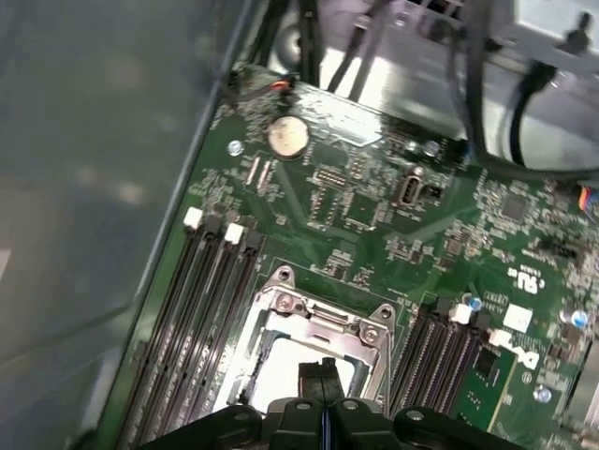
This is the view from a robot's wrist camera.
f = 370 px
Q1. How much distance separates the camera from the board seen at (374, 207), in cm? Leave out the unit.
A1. 19.2

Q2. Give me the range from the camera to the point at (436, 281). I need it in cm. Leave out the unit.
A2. 19.2

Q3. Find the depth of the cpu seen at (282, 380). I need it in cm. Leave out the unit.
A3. 18.4

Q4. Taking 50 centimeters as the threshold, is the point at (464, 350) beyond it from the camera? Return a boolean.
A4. false

